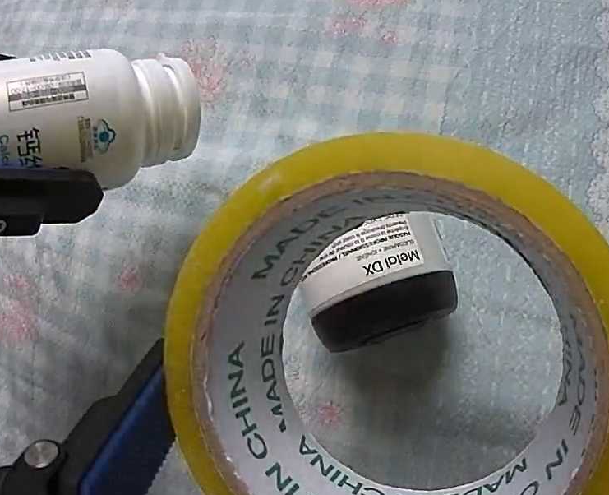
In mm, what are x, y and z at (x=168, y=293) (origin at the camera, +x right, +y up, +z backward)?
(-59, -20, -213)

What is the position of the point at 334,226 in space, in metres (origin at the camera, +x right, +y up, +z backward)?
(0.006, 0.004, -0.103)

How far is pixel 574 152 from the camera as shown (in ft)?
0.584

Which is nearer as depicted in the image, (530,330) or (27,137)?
(27,137)

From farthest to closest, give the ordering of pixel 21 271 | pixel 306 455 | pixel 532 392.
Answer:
pixel 21 271
pixel 532 392
pixel 306 455

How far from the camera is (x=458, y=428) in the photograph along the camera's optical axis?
6.96 inches

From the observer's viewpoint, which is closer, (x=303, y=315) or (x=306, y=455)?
(x=306, y=455)

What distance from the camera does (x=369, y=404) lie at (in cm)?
18.7

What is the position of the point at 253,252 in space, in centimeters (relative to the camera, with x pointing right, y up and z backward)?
(-1.0, -0.1, -9.6)

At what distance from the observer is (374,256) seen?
151 millimetres

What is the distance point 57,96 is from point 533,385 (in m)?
0.193

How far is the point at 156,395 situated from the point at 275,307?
0.035 m

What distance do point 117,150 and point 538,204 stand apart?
135 millimetres

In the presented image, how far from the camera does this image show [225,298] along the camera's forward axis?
0.097 metres

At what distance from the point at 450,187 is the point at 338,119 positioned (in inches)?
5.21

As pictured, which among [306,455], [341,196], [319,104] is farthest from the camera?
[319,104]

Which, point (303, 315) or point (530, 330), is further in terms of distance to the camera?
point (303, 315)

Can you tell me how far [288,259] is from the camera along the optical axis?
108 mm

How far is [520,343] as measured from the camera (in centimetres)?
17.6

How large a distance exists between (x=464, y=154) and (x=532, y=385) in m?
0.129

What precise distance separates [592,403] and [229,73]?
0.201 m

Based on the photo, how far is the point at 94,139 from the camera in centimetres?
15.3

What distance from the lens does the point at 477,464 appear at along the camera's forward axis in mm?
173
